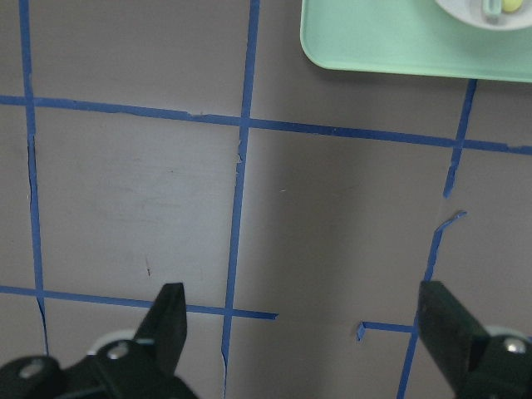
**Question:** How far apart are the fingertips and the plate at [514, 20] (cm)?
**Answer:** About 39.4cm.

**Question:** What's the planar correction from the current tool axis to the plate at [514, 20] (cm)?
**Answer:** 22.6cm to the right, then 16.6cm up.

